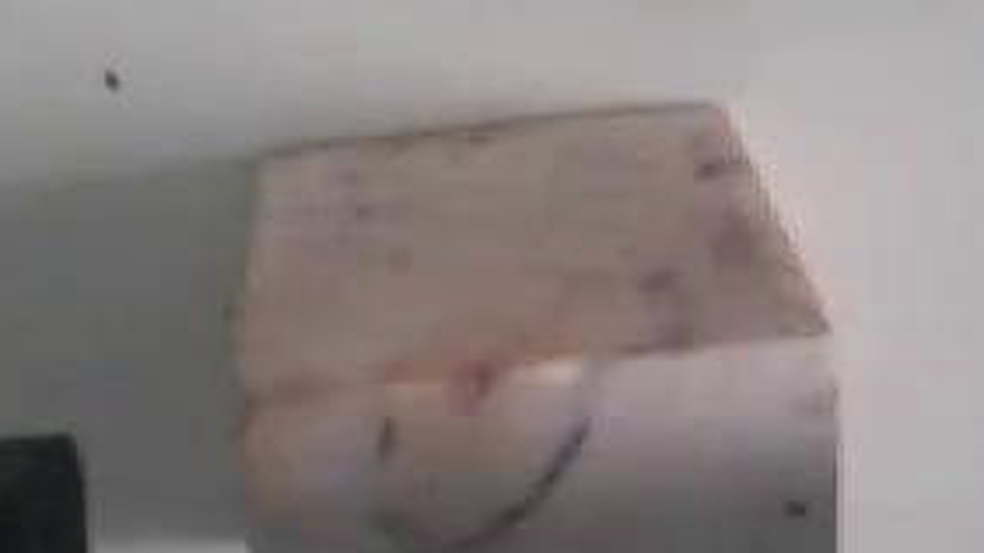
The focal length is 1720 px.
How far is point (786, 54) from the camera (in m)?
0.144
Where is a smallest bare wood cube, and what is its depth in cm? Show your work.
Pixel: (537, 376)
Endpoints: (253, 521), (834, 453)
Apparent size = √((834 − 253)² + (521 − 453)²) = 585 px
True size ≈ 3.8 cm
Distance = focal length × true size / apparent size = 1720 × 3.8 / 585 = 11.2 cm
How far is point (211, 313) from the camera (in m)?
0.148
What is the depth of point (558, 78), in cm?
14.3
